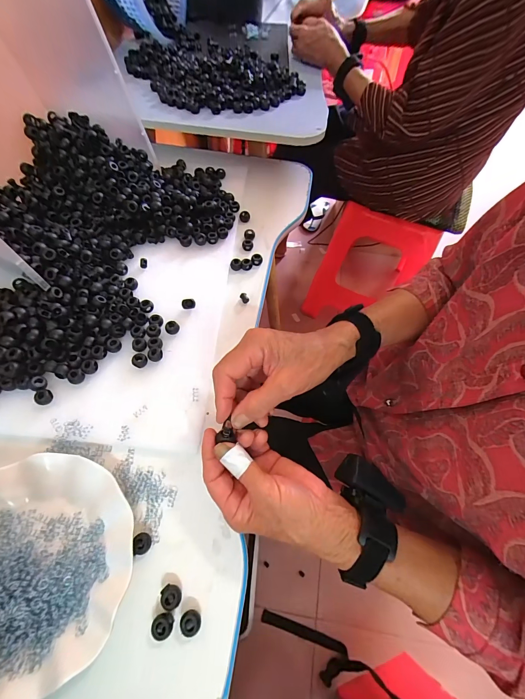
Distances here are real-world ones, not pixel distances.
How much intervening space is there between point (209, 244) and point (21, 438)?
0.349 m

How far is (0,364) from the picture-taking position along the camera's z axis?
35.7 cm

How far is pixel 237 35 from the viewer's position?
73.6 centimetres

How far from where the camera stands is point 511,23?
451 mm

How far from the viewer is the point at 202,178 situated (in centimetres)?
53.1

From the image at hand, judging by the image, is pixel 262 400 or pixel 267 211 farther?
pixel 267 211

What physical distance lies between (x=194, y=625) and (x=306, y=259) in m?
1.313

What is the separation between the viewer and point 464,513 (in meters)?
0.236

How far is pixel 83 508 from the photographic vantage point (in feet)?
1.006

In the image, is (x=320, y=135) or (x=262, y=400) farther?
(x=320, y=135)

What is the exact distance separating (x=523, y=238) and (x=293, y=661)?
98.4 cm

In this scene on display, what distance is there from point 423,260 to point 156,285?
0.743 m

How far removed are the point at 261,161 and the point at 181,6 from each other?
1.774ft

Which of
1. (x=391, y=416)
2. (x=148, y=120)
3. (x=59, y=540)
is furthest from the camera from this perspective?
(x=148, y=120)

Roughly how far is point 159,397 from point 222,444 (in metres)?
0.120

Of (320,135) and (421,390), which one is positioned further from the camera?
(320,135)

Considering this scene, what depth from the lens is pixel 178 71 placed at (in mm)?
602

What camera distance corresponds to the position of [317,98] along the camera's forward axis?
62.6cm

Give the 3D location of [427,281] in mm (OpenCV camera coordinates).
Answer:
(187, -77, 348)

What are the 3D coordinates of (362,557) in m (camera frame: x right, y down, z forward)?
(0.086, 0.178, 0.262)

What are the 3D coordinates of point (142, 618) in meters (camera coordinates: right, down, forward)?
(-0.108, 0.242, 0.275)

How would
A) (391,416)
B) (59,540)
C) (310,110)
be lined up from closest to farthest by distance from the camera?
1. (59,540)
2. (391,416)
3. (310,110)

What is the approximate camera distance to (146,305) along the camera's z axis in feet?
1.341
